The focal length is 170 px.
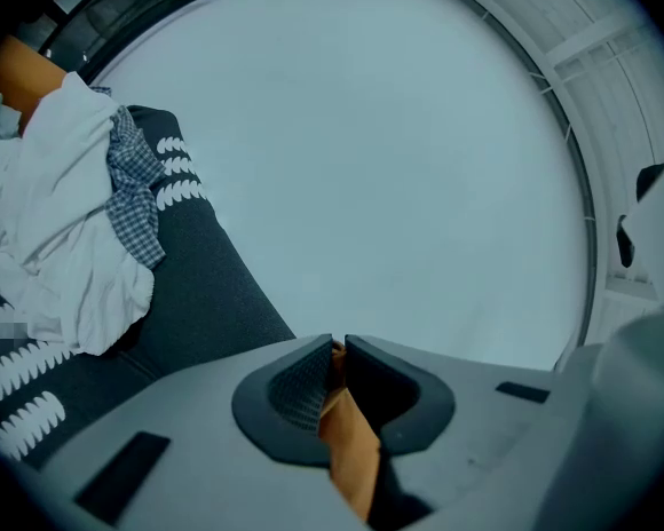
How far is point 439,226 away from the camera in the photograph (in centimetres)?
40.5

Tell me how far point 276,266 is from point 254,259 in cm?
5.0

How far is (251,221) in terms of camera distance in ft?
1.144

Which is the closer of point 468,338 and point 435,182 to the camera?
point 435,182

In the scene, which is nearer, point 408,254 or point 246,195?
point 246,195

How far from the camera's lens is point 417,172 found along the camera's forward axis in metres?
0.377

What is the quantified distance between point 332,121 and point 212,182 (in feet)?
1.040

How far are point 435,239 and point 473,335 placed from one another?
39.8 centimetres

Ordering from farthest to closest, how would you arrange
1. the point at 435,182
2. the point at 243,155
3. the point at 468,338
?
1. the point at 468,338
2. the point at 435,182
3. the point at 243,155

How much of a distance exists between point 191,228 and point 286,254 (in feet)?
0.646

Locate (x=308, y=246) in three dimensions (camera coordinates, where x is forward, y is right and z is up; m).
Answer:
(0.372, -0.051, 0.041)

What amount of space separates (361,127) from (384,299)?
43.1 centimetres

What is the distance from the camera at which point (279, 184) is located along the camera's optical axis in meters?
0.345

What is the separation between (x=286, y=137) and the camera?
0.330 m

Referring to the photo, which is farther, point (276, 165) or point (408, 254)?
point (408, 254)

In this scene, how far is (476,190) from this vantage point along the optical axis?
40.6 cm

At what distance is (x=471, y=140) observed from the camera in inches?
14.95

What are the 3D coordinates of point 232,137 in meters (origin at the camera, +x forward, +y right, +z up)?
(0.314, -0.237, 0.295)

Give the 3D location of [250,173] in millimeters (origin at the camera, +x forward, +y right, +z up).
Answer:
(333, -184, 202)

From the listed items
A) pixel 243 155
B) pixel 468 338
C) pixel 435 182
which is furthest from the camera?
pixel 468 338

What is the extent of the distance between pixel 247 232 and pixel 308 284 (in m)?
0.175

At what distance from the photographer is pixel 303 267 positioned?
1.235 ft

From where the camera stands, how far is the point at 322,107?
0.326 m
